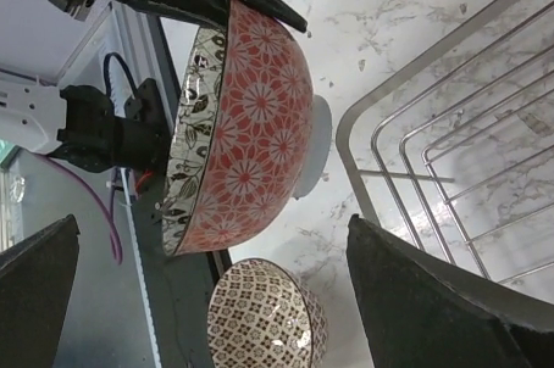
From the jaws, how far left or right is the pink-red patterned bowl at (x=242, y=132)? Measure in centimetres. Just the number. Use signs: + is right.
+1.0
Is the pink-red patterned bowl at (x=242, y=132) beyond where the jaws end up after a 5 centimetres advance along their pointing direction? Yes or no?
No.
